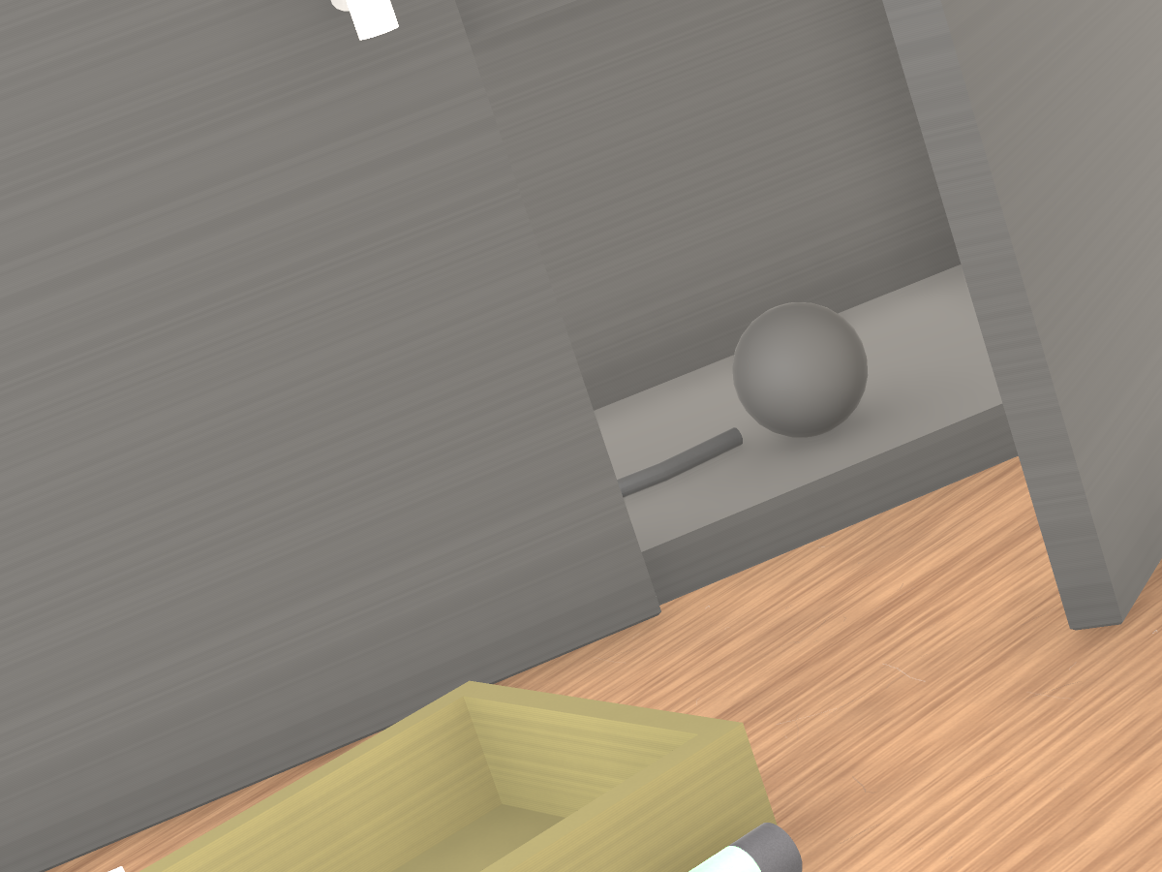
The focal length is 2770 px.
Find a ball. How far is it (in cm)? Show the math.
Pixel: (800, 369)
Edge pixels: (732, 369), (867, 369)
Apparent span = 867 - 732 = 135 px
Actual span ≈ 4.2 cm
Depth = focal length * actual span / apparent span = 2770 * 4.2 / 135 = 86.2 cm
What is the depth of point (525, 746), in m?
0.686
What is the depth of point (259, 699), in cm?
78.2
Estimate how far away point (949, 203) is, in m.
0.667
